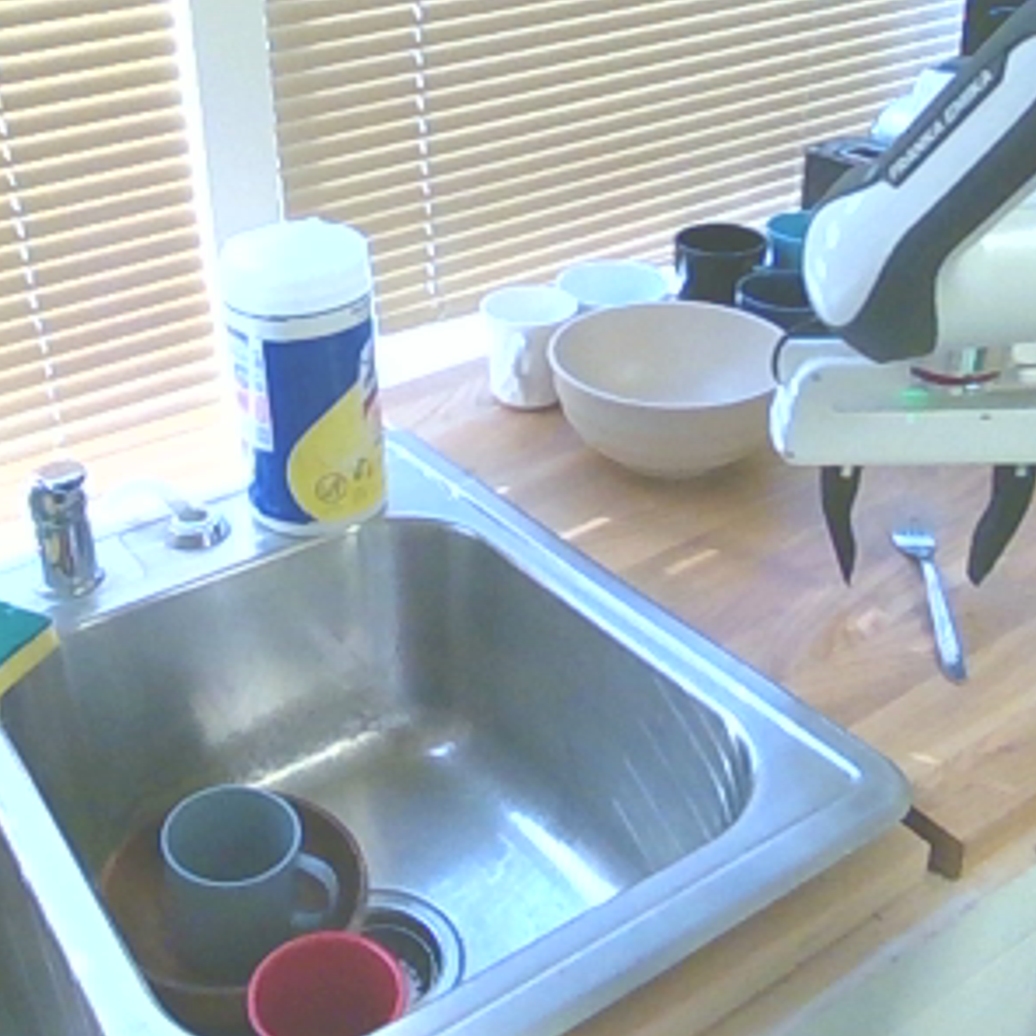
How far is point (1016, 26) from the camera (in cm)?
56.5
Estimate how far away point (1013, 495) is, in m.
0.865
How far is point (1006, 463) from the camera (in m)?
0.856
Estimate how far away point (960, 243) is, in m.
0.626
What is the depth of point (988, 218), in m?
0.608
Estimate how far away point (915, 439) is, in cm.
84.5
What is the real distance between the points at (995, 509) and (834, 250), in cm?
29.2
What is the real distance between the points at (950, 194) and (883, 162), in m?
0.052
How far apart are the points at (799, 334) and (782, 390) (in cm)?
3.7
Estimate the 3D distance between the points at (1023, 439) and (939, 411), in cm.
5.5
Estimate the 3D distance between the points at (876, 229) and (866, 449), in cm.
23.7
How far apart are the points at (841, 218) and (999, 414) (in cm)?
23.7
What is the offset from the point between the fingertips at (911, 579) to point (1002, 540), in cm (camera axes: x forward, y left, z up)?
-3.0, -4.6, 3.0
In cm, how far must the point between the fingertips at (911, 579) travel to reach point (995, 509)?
7.5
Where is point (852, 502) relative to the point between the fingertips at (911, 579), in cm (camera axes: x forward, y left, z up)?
-3.5, 5.1, 5.5
